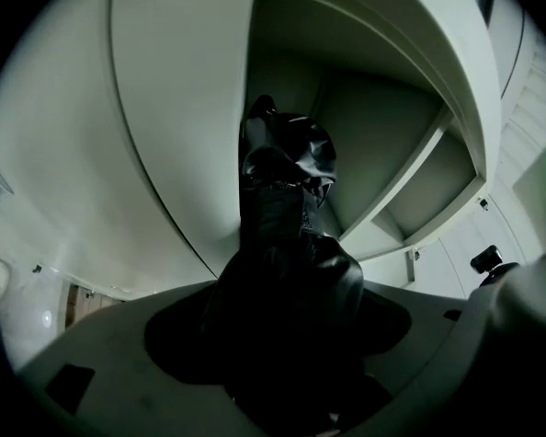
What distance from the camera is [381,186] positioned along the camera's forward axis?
6.24 inches

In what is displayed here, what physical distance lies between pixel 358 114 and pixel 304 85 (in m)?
0.193

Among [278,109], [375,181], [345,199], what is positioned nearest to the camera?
[375,181]

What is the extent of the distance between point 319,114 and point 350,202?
0.892ft

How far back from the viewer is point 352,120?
20.2cm

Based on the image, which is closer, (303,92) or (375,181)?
(375,181)

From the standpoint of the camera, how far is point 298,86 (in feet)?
0.874

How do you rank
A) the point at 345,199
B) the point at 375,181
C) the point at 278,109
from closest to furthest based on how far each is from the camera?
the point at 375,181, the point at 345,199, the point at 278,109

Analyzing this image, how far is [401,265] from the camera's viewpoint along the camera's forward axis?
0.261 m

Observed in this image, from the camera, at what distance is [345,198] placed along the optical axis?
0.237m

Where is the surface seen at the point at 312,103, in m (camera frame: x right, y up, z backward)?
(0.106, 0.320, -0.307)

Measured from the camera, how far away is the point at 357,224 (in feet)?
0.685

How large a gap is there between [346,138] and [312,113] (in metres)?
0.180

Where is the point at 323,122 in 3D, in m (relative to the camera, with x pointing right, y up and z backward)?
(0.127, 0.246, -0.299)

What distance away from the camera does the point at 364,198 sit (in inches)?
7.56

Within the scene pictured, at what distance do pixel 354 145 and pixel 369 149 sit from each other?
3.8 centimetres

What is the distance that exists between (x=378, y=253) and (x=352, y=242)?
7.2 centimetres

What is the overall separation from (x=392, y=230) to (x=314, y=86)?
0.438 meters

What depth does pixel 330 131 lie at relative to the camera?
0.273 meters

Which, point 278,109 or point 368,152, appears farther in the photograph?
point 278,109

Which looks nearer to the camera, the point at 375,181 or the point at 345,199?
the point at 375,181

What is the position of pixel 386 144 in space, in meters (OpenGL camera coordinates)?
(0.156, 0.101, -0.143)

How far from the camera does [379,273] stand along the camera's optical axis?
0.793 feet
